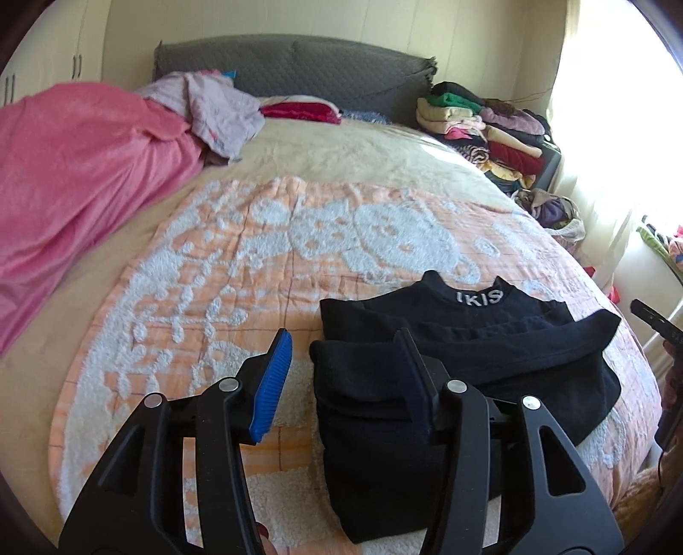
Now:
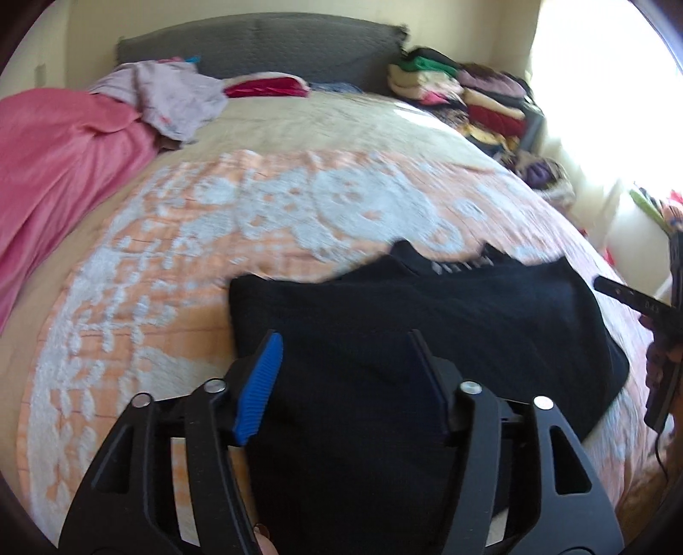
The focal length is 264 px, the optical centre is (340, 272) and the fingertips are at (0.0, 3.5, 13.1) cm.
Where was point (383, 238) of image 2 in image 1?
[416, 268]
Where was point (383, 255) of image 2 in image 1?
[416, 282]
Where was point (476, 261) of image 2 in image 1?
[490, 292]
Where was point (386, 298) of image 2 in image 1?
[421, 315]
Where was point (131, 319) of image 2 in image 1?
[203, 316]
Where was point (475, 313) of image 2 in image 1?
[490, 337]
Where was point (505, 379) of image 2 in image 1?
[513, 393]
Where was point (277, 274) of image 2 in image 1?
[334, 291]
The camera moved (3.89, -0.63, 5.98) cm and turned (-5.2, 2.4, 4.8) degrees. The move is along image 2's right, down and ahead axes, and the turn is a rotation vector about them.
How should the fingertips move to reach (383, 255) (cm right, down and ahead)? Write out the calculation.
In image 1: (416, 282)
Lens distortion: too large to triangulate
Estimated depth ≈ 24.6 cm
Right of the camera = (x - centre x) * depth / focal length = (383 - 340) * 24.6 / 264 = 4.0 cm
Down from the camera = (y - centre y) * depth / focal length = (255 - 272) * 24.6 / 264 = -1.6 cm
Offset = (right, down, depth) - fingertips = (4.0, -1.6, 24.6) - (0.0, 3.5, 13.1) = (4.0, -5.1, 11.5) cm
Is that point where the fingertips would close? no
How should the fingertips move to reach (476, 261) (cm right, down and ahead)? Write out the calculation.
In image 1: (490, 292)
Lens distortion: too large to triangulate
Estimated depth ≈ 26.8 cm
Right of the camera ≈ 15.2 cm
Down from the camera ≈ -1.2 cm
Offset = (right, down, depth) - fingertips = (15.2, -1.2, 26.8) - (0.0, 3.5, 13.1) = (15.2, -4.7, 13.7) cm
Is that point where the fingertips would close? no
